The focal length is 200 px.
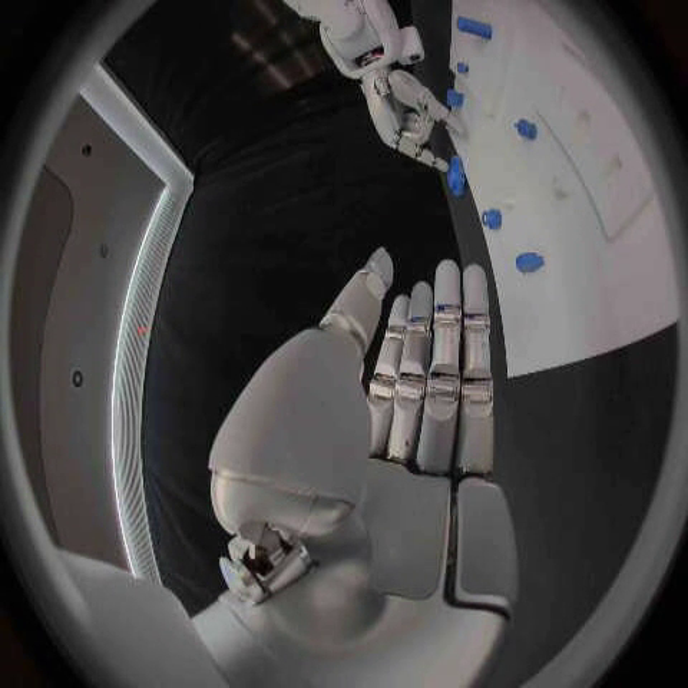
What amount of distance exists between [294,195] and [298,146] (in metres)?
0.308

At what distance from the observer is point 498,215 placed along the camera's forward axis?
0.171 metres

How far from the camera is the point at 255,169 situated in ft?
3.208

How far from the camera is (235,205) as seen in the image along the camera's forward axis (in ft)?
3.229

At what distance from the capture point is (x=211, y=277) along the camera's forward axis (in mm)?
940

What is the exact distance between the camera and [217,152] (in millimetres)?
1092

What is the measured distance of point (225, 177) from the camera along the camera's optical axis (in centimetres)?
106.8

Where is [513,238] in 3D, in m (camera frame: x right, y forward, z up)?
(0.189, 0.159, 0.095)

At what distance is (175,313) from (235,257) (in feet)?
1.878

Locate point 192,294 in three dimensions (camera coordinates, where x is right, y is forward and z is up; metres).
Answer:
(-0.945, 0.962, 0.242)

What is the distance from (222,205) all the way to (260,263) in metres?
0.605

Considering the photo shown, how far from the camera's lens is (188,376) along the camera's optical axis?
0.871 meters

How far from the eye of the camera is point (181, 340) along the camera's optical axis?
92.6 centimetres

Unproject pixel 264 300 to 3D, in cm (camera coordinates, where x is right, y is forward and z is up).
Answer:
(-37.1, 83.1, 15.8)

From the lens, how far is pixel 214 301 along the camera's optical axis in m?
0.904

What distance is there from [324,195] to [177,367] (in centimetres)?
114.1

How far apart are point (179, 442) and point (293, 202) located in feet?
4.073

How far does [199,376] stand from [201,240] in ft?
2.470
